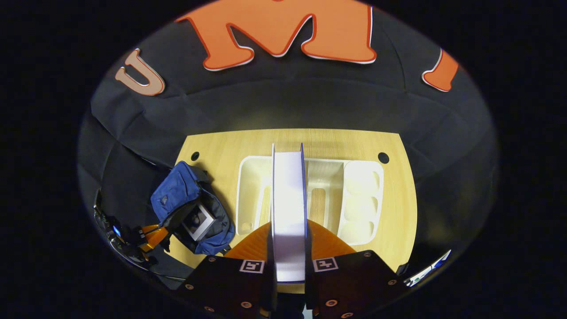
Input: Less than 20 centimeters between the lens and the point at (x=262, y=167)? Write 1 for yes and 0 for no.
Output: 0
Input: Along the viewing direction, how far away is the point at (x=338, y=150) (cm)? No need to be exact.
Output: 52 centimeters.
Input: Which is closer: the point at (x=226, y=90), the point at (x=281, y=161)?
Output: The point at (x=281, y=161).
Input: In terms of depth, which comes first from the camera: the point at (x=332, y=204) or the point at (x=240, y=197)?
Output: The point at (x=240, y=197).
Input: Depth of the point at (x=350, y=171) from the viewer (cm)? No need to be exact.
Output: 30 centimeters.
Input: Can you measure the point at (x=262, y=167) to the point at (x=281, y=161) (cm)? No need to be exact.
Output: 26 centimeters.
